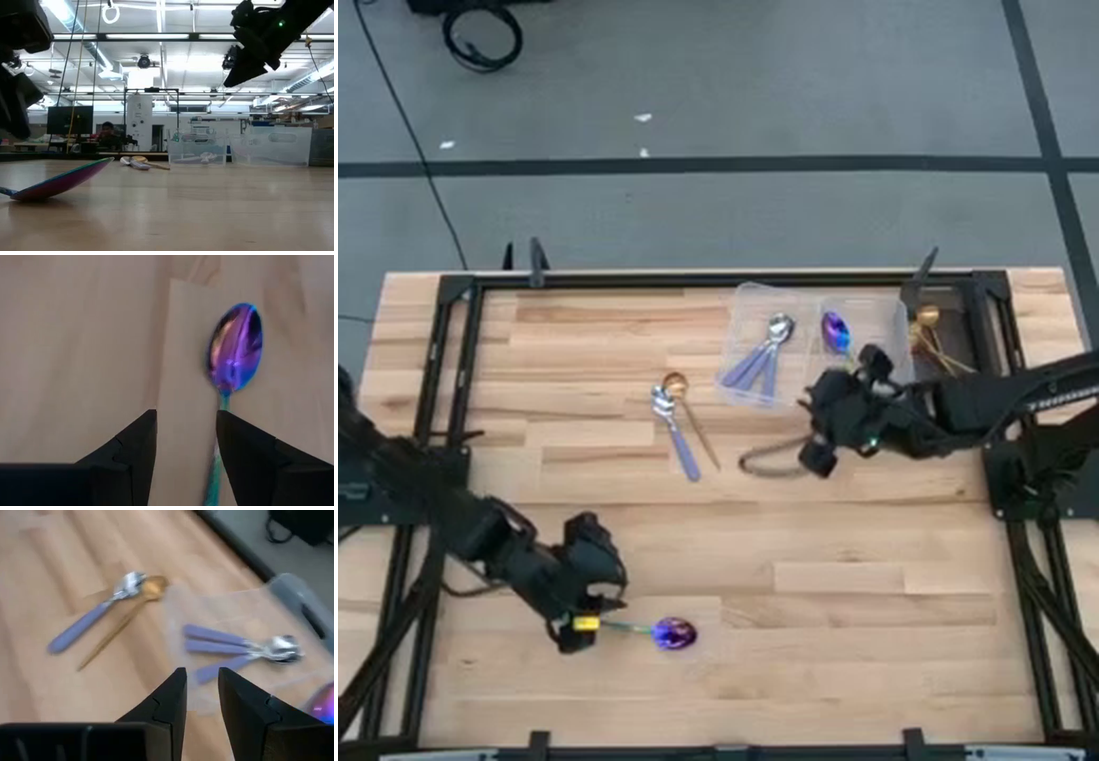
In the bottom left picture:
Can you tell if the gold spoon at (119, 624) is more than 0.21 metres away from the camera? Yep.
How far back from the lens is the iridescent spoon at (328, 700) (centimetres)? Its depth is about 23.8 centimetres.
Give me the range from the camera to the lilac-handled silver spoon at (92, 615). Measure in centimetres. About 30.3 centimetres.
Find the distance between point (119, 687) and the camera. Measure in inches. I'd say 10.3 inches.
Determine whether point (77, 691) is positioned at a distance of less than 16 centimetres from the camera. Nope.
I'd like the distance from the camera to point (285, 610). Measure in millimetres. Maybe 365 millimetres.
